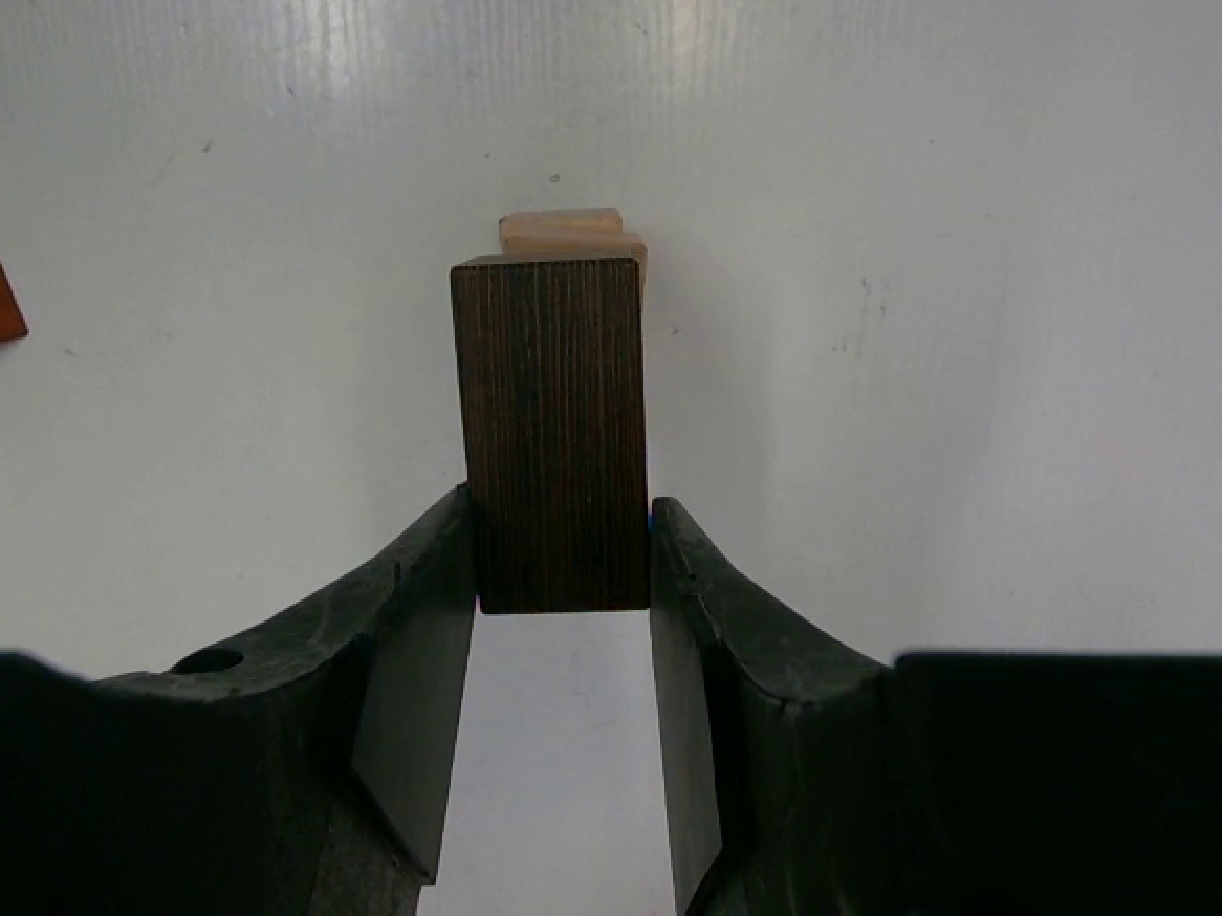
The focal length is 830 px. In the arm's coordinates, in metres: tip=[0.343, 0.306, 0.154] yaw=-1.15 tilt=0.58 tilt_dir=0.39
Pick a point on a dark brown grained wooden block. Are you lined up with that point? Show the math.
Dark brown grained wooden block: pixel (552, 434)
Spot straight below the gripper: (563, 511)
Error right in the picture ≈ -0.002 m
Error up in the picture ≈ 0.018 m
Picture right, in the arm's axes = (cos(yaw), sin(yaw)) = (cos(-1.15), sin(-1.15)) = (0.408, -0.913)
Picture up, in the arm's axes = (-sin(yaw), cos(yaw)) = (0.913, 0.408)
Move = error right × picture right + error up × picture up = -0.002 × (0.408, -0.913) + 0.018 × (0.913, 0.408) = (0.016, 0.009) m
Target = tip + move = (0.343, 0.306) + (0.016, 0.009) = (0.359, 0.315) m
Distance to move = √(0.016² + 0.009²) = 0.018 m
Lined up (within 0.02 m)? 0.018 < 0.02, so yes
